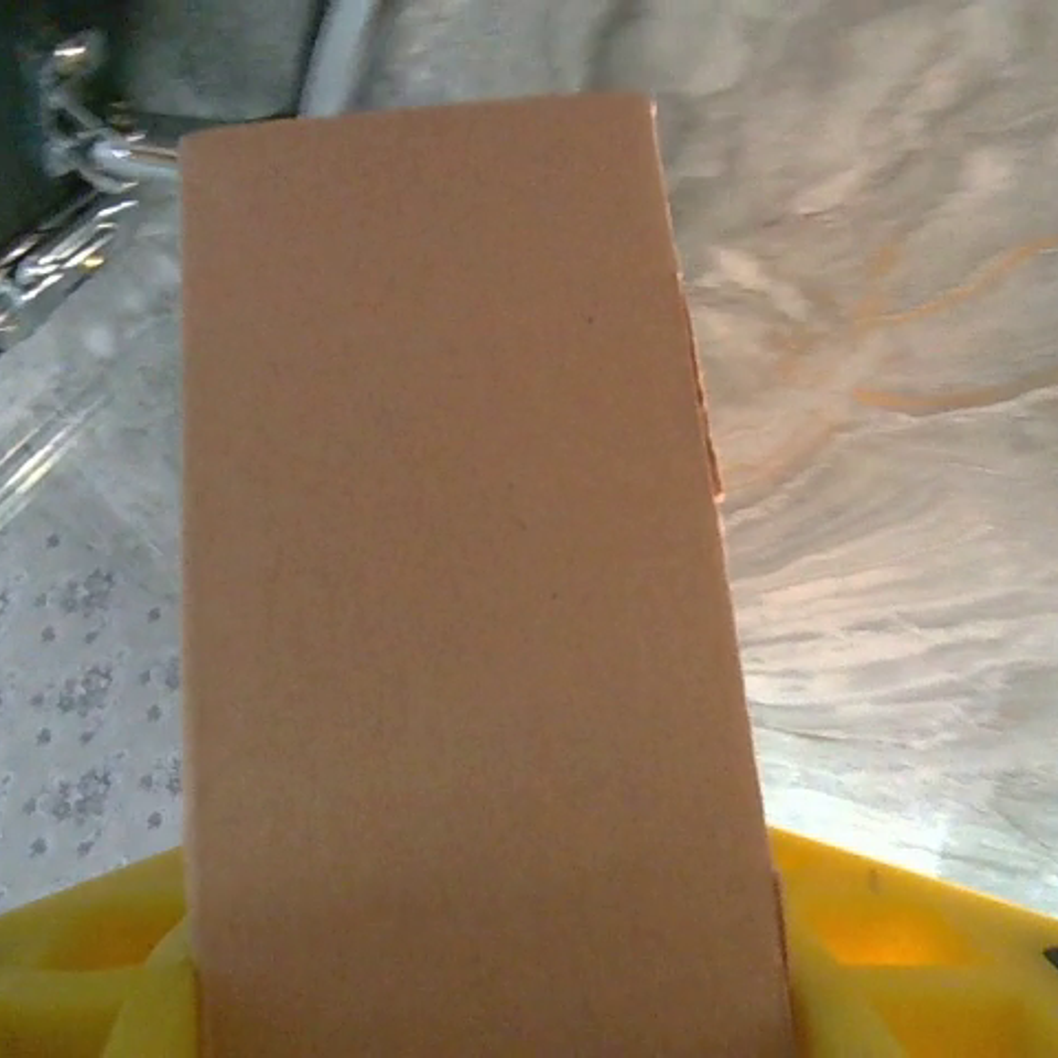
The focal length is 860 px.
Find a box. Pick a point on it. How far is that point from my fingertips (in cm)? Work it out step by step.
Where the fingertips would meet: pixel (513, 855), depth ≈ 9.3 cm
Box: pixel (479, 827), depth ≈ 6.0 cm
Forward = object depth - fingertip depth = 6.0 - 9.3 = -3.3 cm
Right of the fingertips ≈ -0.3 cm
Down from the fingertips ≈ -1.5 cm
Total distance = √(forward² + right² + down²) = √((-3.3)² + (-0.3)² + (-1.5)²) = 3.6 cm
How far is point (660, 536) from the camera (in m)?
0.064
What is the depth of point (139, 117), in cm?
14.2
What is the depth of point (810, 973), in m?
0.060
